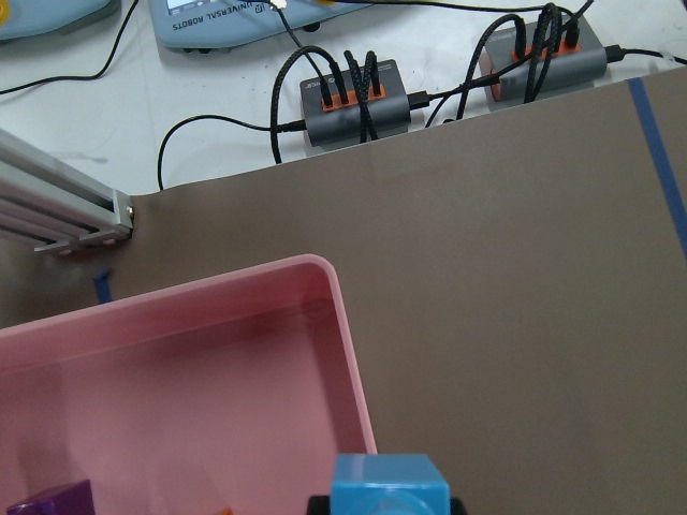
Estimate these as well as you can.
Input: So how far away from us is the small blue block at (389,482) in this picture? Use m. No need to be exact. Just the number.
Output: 0.13
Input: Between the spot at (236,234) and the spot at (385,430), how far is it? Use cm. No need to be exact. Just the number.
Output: 17
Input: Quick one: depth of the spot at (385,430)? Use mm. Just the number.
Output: 324
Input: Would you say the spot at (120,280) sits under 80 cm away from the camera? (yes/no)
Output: yes
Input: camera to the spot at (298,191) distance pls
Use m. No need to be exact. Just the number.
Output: 0.36
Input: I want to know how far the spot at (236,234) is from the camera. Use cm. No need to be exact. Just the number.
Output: 36
